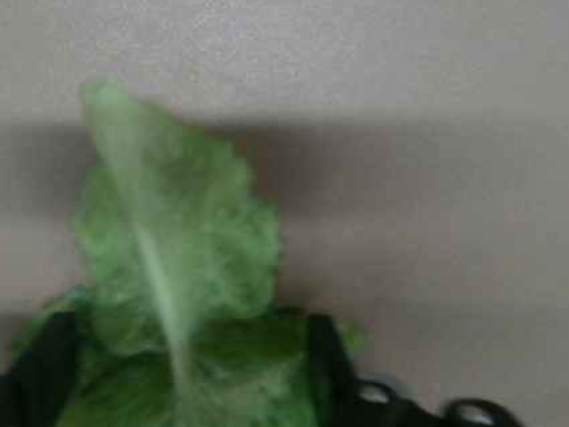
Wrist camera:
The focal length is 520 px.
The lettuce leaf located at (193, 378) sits 20 mm from the gripper's fingertips.
